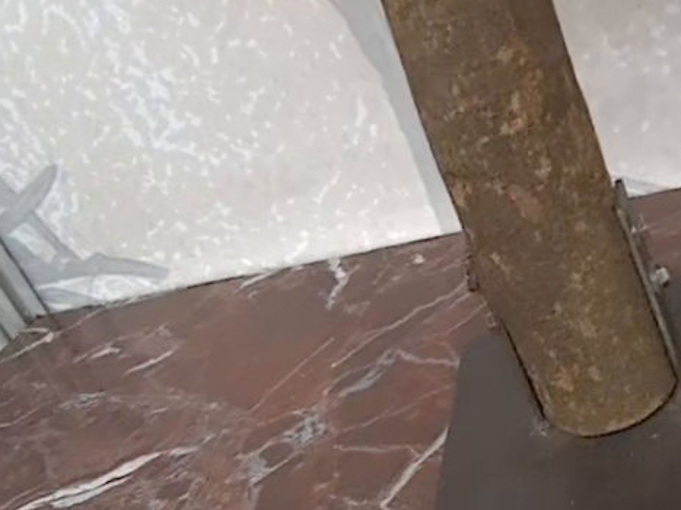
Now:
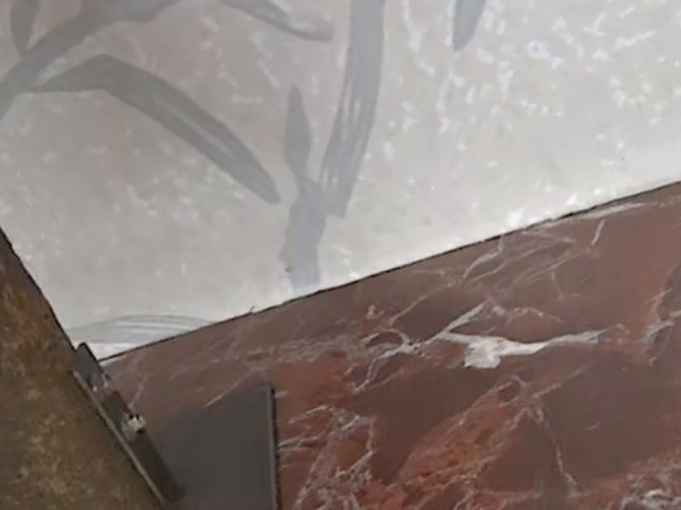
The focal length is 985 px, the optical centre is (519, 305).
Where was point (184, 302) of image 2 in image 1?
[638, 163]
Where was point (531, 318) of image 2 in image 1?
out of view
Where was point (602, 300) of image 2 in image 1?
out of view
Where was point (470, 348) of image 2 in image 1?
out of view
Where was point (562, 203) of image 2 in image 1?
out of view
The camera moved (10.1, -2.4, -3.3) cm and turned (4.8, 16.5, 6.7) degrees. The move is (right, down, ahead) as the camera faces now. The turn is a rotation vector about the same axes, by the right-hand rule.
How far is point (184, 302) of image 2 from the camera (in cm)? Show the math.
Match in image 1: (638, 163)
Lens distortion: small, but non-square pixels can throw off triangulation
Depth ≈ 59.1 cm
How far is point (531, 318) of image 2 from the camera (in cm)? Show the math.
Match in image 1: out of view, so can't triangulate
Depth ≈ 45.5 cm
